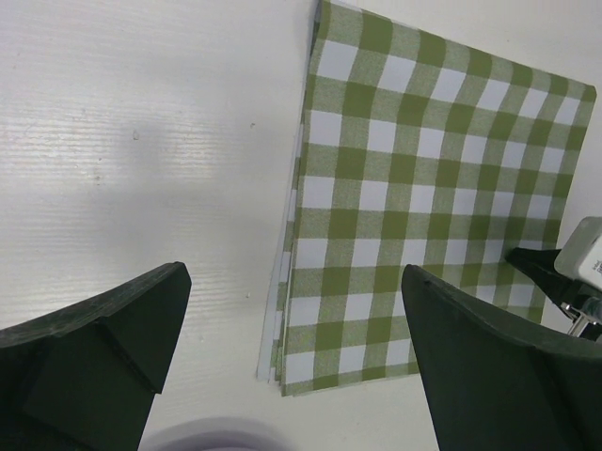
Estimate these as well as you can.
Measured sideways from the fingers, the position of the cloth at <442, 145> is 4.9in right.
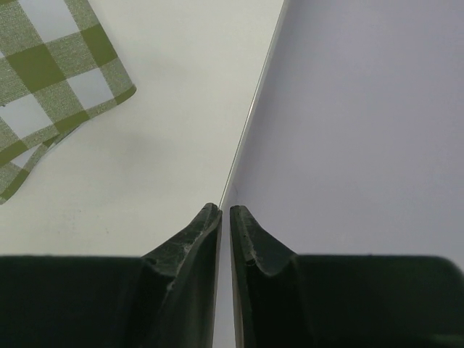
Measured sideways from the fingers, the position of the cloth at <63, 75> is 4.9in left.
